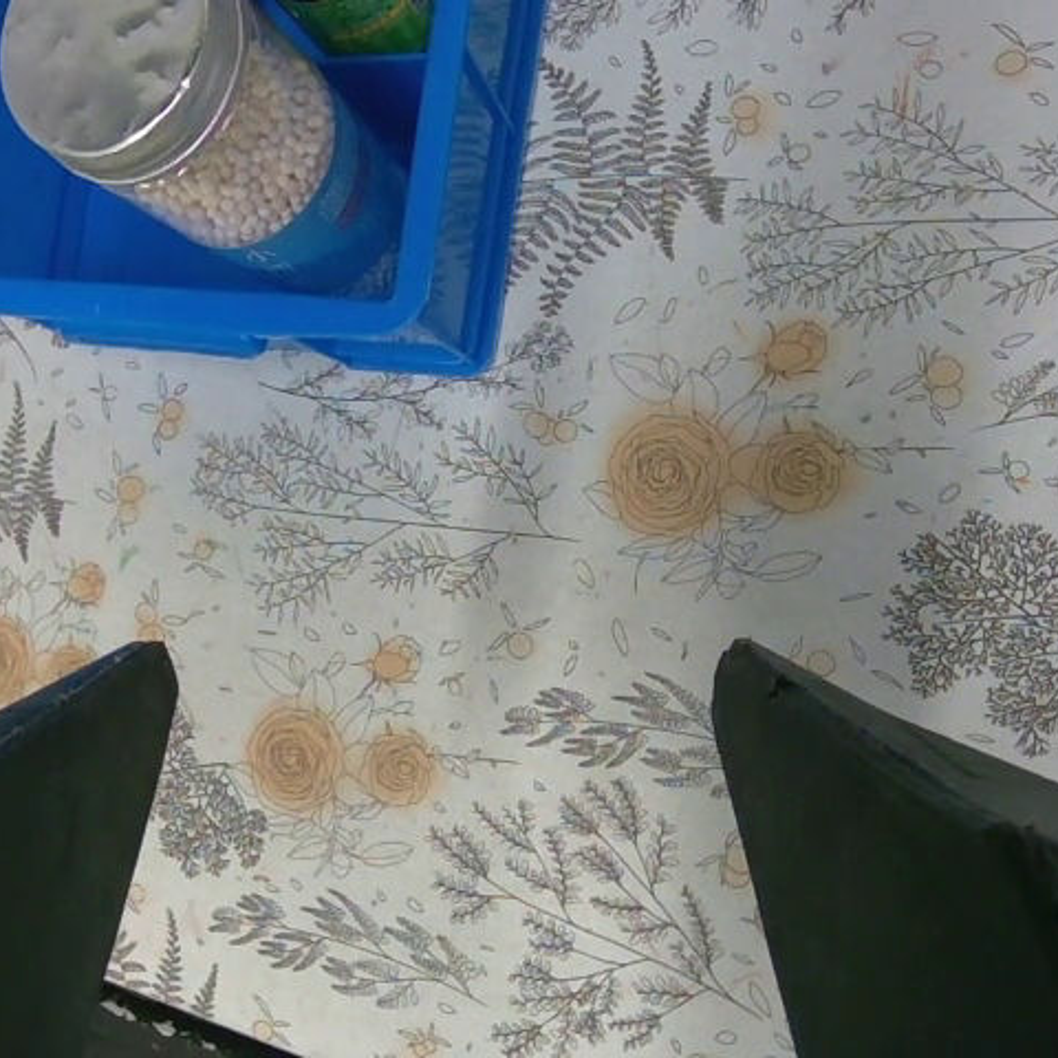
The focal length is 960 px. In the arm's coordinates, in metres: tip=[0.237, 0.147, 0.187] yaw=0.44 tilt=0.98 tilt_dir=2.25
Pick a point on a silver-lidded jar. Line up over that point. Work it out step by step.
Silver-lidded jar: at (164, 93)
Spot straight below the gripper: (624, 626)
Offset right in the picture: about -0.071 m
Offset up in the picture: about 0.117 m
Picture right, in the arm's axes = (cos(yaw), sin(yaw)) = (cos(0.44), sin(0.44)) = (0.905, 0.426)
Picture up, in the arm's axes = (-sin(yaw), cos(yaw)) = (-0.426, 0.905)
Move = offset right * picture right + offset up * picture up = -0.071 * (0.905, 0.426) + 0.117 * (-0.426, 0.905) = (-0.114, 0.076) m
Goal = tip + move = (0.237, 0.147) + (-0.114, 0.076) = (0.123, 0.223) m
Distance to move = sqrt((-0.114)^2 + 0.076^2) = 0.137 m
Lined up before moving (within 0.02 m)? 0.137 >= 0.02, so no
